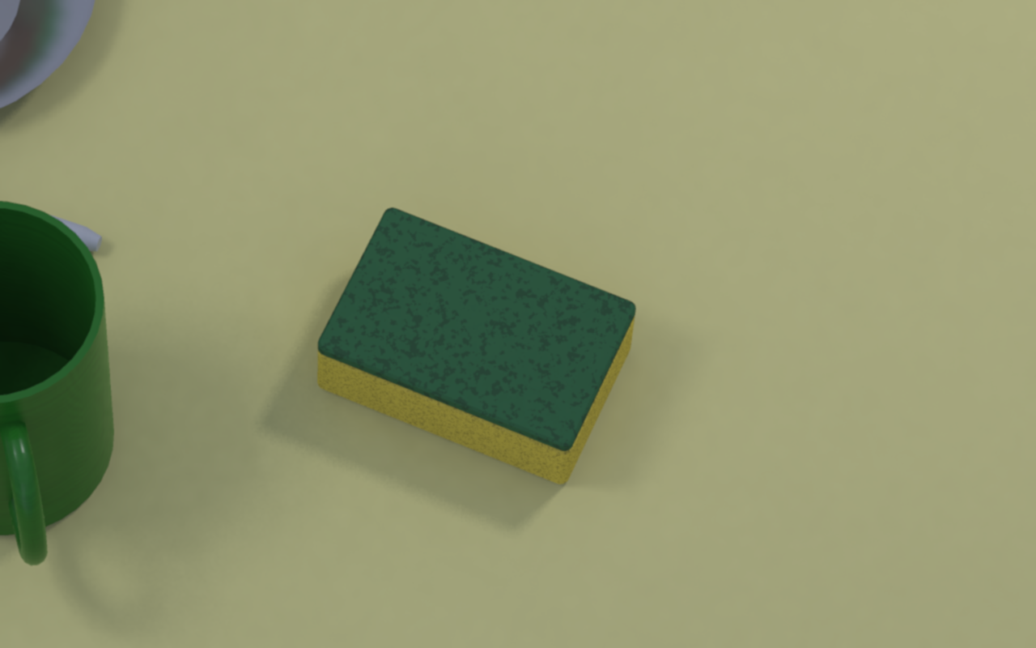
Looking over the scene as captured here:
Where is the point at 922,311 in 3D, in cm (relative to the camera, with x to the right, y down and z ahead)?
(16.0, -0.5, 184.7)

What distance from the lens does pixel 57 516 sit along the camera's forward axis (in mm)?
1782

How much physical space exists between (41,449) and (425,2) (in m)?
0.288

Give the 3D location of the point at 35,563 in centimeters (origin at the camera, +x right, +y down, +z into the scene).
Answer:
(-17.9, 8.9, 172.7)

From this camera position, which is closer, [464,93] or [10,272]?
[10,272]

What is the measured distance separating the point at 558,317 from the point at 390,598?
12.7 centimetres

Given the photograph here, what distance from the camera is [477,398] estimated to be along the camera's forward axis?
178.0 cm

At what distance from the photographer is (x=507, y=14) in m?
1.905

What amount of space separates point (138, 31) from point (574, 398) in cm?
25.5

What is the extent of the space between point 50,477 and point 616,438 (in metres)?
0.224

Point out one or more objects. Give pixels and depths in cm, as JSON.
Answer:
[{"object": "sponge", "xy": [475, 345], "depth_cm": 179.1}]

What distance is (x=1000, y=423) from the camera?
1825 mm

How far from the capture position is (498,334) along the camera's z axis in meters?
1.794

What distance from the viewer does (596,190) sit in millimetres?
1867

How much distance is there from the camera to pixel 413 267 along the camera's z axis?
5.927ft

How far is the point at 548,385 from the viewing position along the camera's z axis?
1785mm
